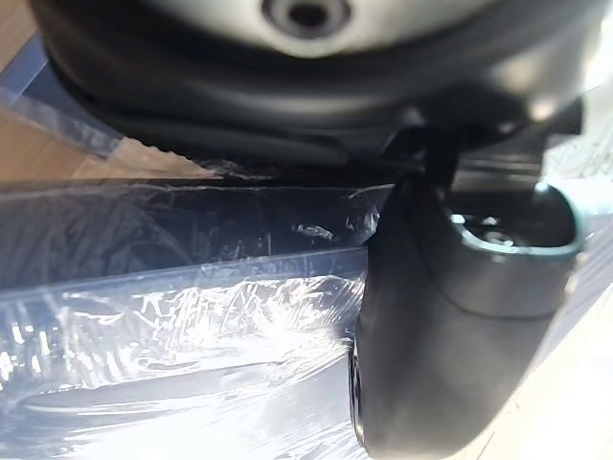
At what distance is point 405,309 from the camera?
0.064 metres

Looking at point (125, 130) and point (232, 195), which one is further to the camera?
point (232, 195)

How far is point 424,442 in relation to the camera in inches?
3.11

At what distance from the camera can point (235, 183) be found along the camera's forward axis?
0.087 meters

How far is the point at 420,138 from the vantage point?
0.060 m

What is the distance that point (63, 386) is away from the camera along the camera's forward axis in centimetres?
7.9

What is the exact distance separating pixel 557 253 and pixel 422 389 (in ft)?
0.133

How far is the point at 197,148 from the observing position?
71mm

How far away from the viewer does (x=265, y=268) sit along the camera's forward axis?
79 millimetres

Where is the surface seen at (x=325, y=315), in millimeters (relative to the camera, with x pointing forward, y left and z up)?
(93, -2, -24)

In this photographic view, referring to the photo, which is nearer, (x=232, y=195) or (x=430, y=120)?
(x=430, y=120)

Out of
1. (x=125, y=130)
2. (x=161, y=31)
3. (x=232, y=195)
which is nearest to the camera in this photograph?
(x=161, y=31)

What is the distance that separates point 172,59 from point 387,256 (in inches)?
2.32

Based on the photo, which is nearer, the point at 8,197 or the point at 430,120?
the point at 430,120

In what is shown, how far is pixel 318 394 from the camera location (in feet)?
0.412

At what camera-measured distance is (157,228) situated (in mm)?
73

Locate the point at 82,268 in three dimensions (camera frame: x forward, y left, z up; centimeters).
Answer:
(7.3, 6.1, -0.7)

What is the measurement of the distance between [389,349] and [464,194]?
4.0cm

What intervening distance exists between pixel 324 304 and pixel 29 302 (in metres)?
0.077

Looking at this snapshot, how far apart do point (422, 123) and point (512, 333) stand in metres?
0.047

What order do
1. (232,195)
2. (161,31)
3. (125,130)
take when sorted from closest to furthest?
(161,31), (125,130), (232,195)

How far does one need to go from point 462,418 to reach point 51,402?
0.140 m

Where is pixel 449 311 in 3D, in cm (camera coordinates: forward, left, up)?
(5.8, -2.7, -1.4)
